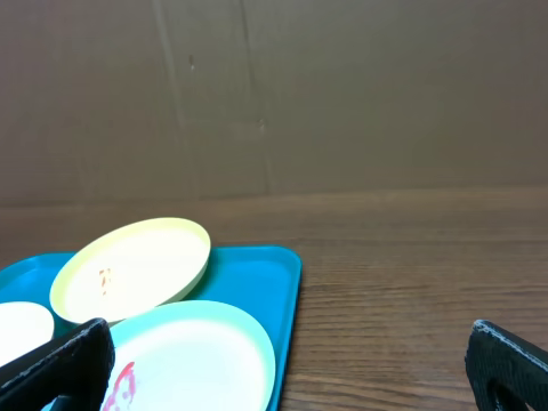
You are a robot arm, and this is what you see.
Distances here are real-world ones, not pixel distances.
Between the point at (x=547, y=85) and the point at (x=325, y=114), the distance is 308 mm.
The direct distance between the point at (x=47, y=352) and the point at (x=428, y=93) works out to 564 mm.
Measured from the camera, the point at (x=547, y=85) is 490 mm away.
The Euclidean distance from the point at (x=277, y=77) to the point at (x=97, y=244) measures 355 mm.
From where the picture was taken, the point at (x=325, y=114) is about 579 mm away.
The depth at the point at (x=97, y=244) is 499 mm.
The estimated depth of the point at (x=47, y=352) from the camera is 75 mm.
